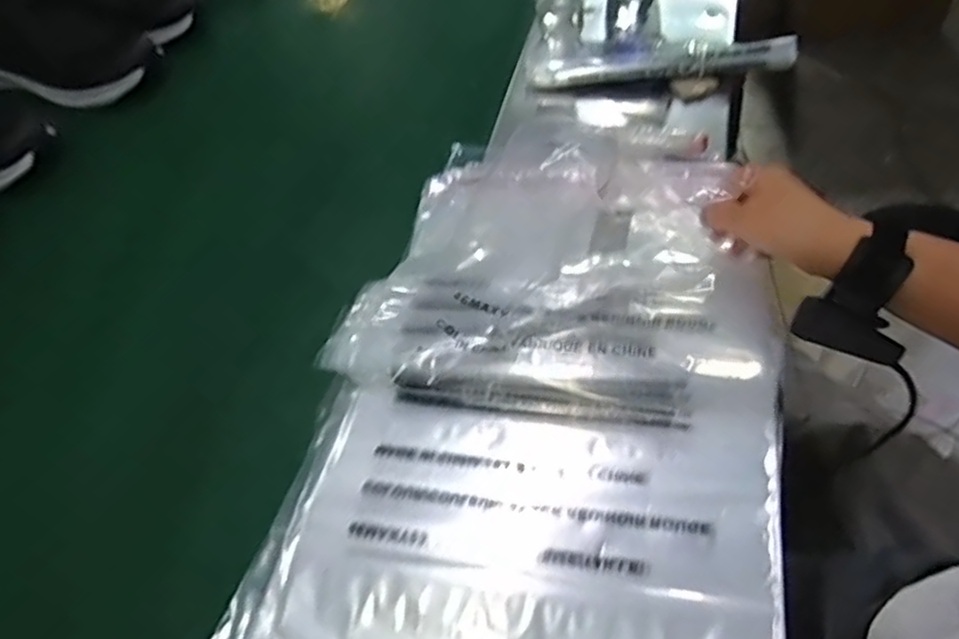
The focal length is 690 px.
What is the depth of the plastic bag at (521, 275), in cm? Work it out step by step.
Endpoints: (326, 341), (777, 393)
Real size ≈ 37.5 cm
Size in pixels = √((777 − 326)² + (393 − 341)²) = 454 px
Distance = focal length × real size ÷ size in pixels = 690 × 37.5 ÷ 454 = 57.0 cm
